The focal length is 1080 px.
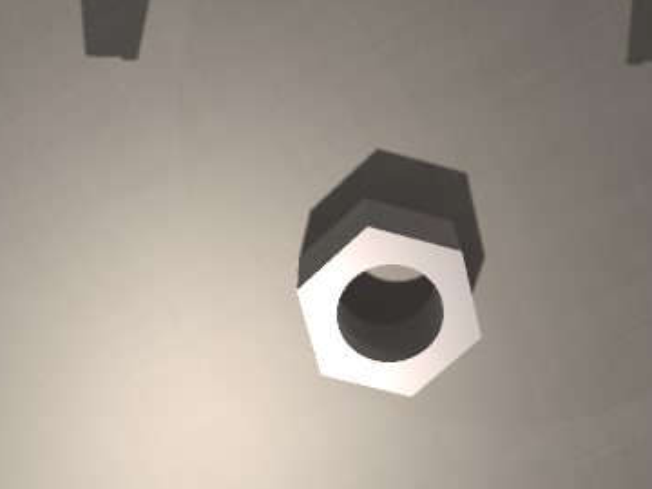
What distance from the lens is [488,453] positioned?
191 mm

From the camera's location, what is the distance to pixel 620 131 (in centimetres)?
17.0

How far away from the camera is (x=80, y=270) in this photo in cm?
17.8

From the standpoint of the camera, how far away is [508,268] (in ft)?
0.585

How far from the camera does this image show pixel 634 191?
6.82 inches

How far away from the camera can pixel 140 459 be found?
19.1 centimetres

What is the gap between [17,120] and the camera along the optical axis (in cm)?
16.9

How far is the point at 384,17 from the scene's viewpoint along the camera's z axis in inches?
6.42
